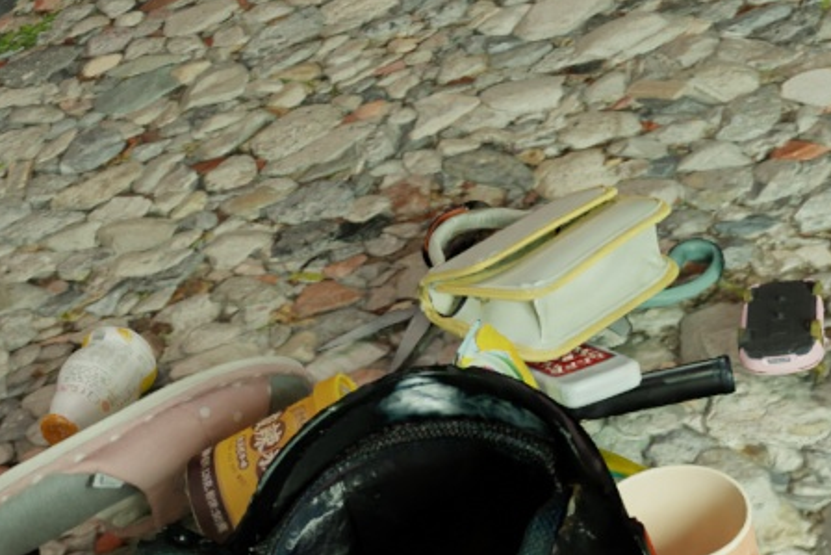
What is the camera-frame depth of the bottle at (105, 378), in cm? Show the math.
Opposite edges: (39, 420), (156, 356)
Actual size parallel to the image plane ≈ 10.1 cm
Size in pixels = √((156 − 39)² + (420 − 356)²) = 133 px
Focal length ≈ 1700 px
Distance = focal length × actual size ÷ size in pixels = 1700 × 10.1 ÷ 133 = 129.1 cm
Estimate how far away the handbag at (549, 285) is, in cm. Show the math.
Opposite edges: (443, 328), (666, 201)
Actual size parallel to the image plane ≈ 18.0 cm
Size in pixels = √((666 − 443)² + (328 − 201)²) = 257 px
Distance = focal length × actual size ÷ size in pixels = 1700 × 18.0 ÷ 257 = 119.1 cm
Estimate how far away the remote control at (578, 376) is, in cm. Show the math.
Opposite edges: (541, 389), (631, 358)
Actual size parallel to the image plane ≈ 6.4 cm
Size in pixels = √((631 − 541)² + (389 − 358)²) = 95 px
Distance = focal length × actual size ÷ size in pixels = 1700 × 6.4 ÷ 95 = 114.5 cm
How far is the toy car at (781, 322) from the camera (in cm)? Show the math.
Opposite edges: (781, 280), (781, 376)
Actual size parallel to the image plane ≈ 6.3 cm
Size in pixels = 376 − 280 = 96 px
Distance = focal length × actual size ÷ size in pixels = 1700 × 6.3 ÷ 96 = 111.6 cm
